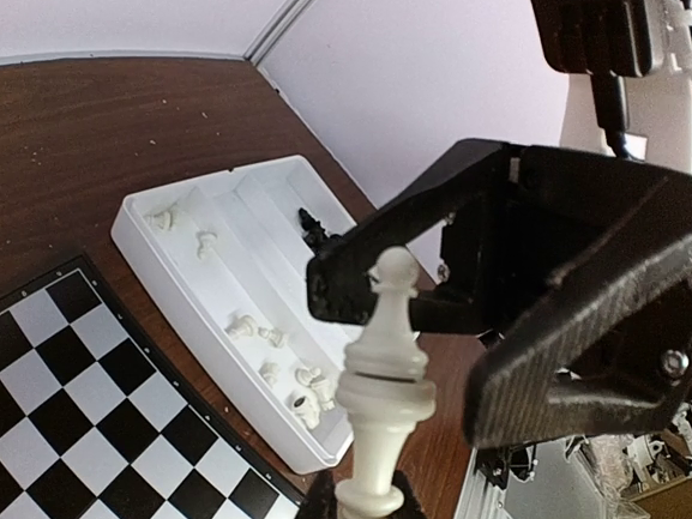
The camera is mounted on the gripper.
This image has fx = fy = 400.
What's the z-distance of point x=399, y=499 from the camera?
Close to 73 millimeters.

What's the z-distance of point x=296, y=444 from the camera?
Close to 281 millimeters.

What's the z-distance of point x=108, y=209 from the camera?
Close to 314 millimeters.

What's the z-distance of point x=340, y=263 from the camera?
Close to 93 millimeters.

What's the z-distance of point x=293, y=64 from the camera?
Close to 707 millimeters.

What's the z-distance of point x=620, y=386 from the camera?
Close to 79 millimeters.

